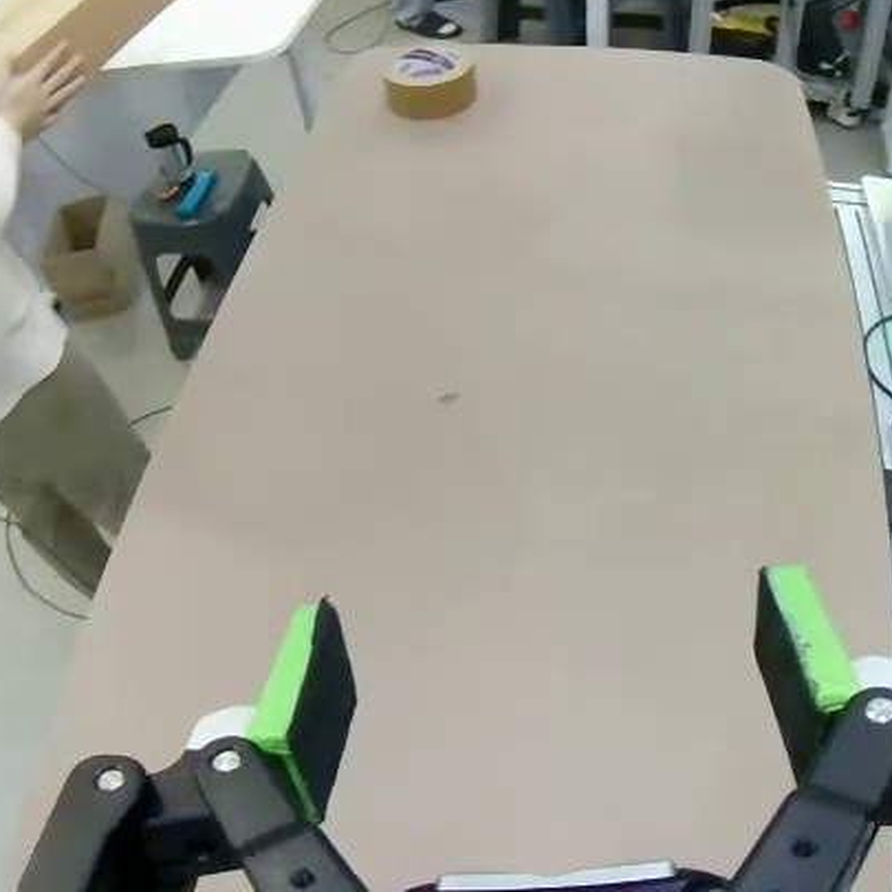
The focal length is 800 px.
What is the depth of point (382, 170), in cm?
84.8
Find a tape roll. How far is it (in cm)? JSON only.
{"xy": [432, 78], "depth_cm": 88.1}
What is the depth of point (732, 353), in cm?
65.8
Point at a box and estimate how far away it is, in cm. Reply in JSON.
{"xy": [91, 254], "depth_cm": 186.9}
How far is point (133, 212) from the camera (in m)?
1.63
